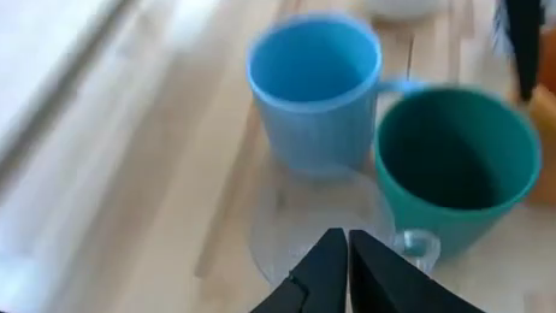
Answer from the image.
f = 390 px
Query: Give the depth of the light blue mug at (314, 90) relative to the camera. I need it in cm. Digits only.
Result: 34.2
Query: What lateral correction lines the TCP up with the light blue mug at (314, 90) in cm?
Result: 0.8 to the left
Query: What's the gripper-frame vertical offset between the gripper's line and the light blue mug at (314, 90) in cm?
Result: 1.0 up
